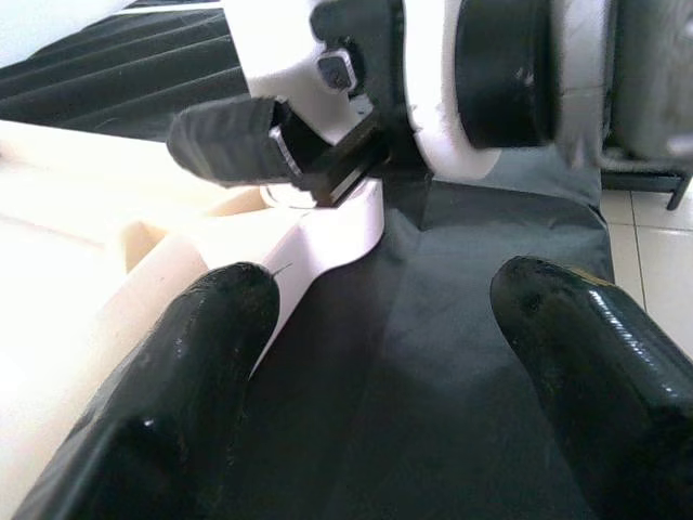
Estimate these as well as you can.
Input: Distance between pixel (156, 334) and pixel (595, 103) please
a: 7.2 inches b: 3.6 inches
Output: b
Input: is pixel (156, 334) more distant from the lens than pixel (545, 118)
a: No b: Yes
Output: a
Input: What's the depth of pixel (258, 129) in this frame?
a: 6.8 inches b: 18.7 inches c: 4.1 inches d: 11.3 inches
Output: c
Input: Pixel (595, 103) is less than 2.3 inches from camera, true?
a: Yes b: No
Output: b
Input: What is the direct line distance between pixel (545, 118) and pixel (605, 106)?
Output: 0.4 inches
Input: How far does pixel (546, 352) sit from pixel (258, 129)?
a: 3.1 inches b: 5.2 inches
Output: a
